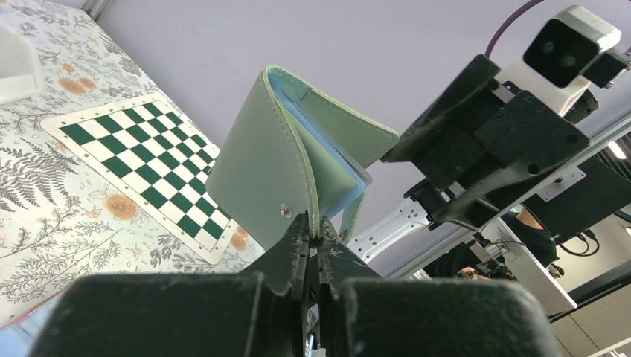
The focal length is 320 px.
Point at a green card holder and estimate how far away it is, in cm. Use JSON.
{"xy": [277, 178], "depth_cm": 13.6}
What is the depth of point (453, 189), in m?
0.269
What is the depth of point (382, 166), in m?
0.816
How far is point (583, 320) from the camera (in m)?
3.728
